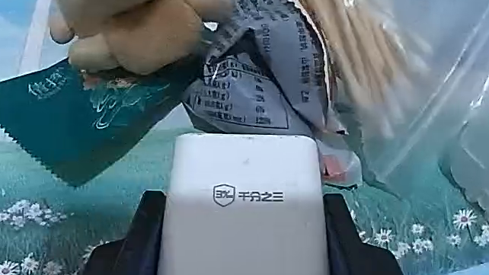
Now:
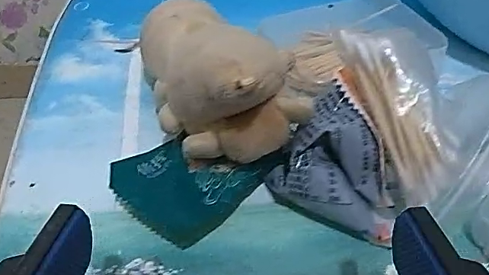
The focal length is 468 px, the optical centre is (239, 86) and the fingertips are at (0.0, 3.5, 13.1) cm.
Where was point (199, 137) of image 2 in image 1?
[87, 42]
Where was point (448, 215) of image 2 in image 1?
[419, 144]
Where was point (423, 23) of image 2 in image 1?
out of view
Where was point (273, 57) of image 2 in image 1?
out of view
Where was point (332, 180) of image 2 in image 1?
[259, 95]
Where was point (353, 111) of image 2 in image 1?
[287, 5]
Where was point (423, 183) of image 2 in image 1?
[383, 101]
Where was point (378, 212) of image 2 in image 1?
[325, 140]
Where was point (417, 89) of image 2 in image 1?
out of view
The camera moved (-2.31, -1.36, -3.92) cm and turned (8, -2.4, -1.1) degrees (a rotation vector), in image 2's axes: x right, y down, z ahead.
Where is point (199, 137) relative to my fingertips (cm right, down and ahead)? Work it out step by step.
Match in image 1: (87, 42)
Lens distortion: small
With the camera's turn undone = (87, 42) rotated by (-8, 2.4, 1.1) degrees = (109, 105)
Parallax in x = 109 - 199 = -90 px
Pixels from centre = 109 - 239 = -130 px
Depth = (focal length * move right - pixels from centre * move ahead) / parallax = (468 * (-2.31) - (-130) * (-3.92)) / (-90) = (-1081.08 - 509.6) / (-90) = -1590.68 / (-90) = 17.7 cm
Right of the camera = (x - centre x) * depth / focal length = (199 - 239) * 17.7 / 468 = -1.5 cm
Down from the camera = (y - centre y) * depth / focal length = (137 - 86) * 17.7 / 468 = 1.9 cm
From the fingertips = (right, down, depth) - fingertips = (-1.5, 1.9, 17.7) - (0.0, 3.5, 13.1) = (-1.5, -1.6, 4.6) cm
Would the fingertips close on that exact spot? no
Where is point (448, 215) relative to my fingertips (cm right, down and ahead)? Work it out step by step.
Match in image 1: (419, 144)
Lens distortion: too large to triangulate
Depth ≈ 15.8 cm
Right of the camera ≈ 7.8 cm
Down from the camera ≈ 4.8 cm
From the fingertips = (right, down, depth) - fingertips = (7.8, 4.8, 15.8) - (0.0, 3.5, 13.1) = (7.8, 1.3, 2.7) cm
Would the fingertips close on that exact spot? no
